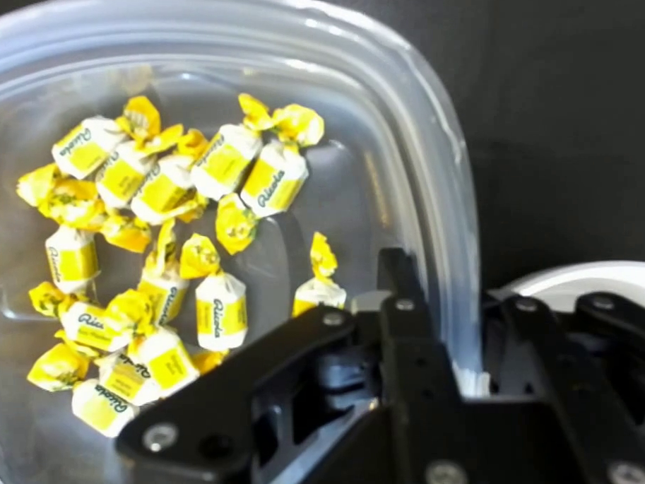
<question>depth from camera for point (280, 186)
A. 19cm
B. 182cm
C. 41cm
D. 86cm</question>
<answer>A</answer>
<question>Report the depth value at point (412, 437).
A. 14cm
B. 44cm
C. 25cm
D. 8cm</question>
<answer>D</answer>
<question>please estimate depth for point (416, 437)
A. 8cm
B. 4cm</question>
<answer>A</answer>
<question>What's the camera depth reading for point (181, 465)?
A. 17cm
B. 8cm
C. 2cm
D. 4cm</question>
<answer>B</answer>
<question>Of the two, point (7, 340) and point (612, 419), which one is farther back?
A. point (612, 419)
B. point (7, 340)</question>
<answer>B</answer>
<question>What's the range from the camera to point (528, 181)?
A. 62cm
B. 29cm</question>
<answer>B</answer>
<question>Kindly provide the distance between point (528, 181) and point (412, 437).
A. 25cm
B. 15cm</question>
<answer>A</answer>
